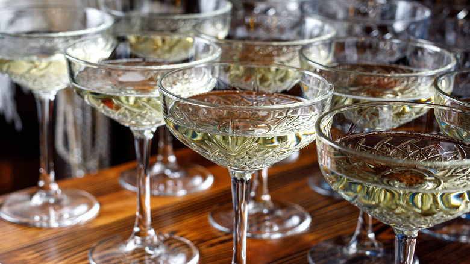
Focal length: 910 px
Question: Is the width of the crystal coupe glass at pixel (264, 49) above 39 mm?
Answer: Yep

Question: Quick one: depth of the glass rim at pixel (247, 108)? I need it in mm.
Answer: 502

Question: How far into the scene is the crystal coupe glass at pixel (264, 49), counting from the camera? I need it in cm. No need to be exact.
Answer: 65

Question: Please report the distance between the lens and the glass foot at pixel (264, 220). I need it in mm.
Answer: 680

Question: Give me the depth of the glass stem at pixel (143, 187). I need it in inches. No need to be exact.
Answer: 24

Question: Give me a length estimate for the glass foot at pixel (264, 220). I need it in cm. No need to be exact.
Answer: 7

